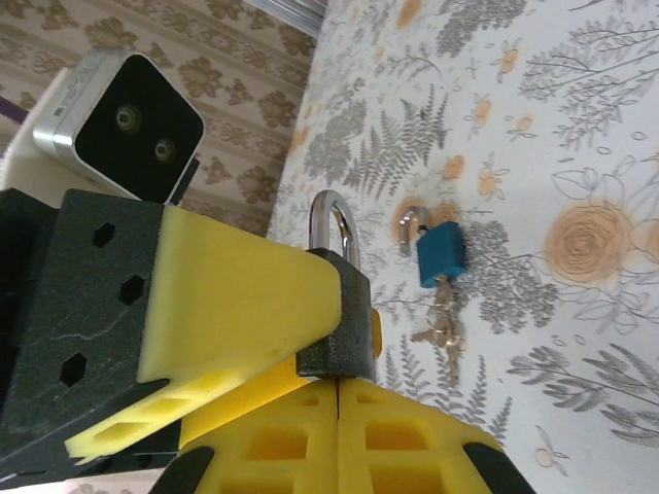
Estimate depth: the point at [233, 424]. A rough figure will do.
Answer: 7cm
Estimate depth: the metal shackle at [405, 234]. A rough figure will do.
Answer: 32cm
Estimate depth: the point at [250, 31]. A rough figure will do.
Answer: 70cm
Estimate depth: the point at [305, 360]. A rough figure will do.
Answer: 8cm
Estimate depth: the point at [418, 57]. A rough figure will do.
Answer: 37cm
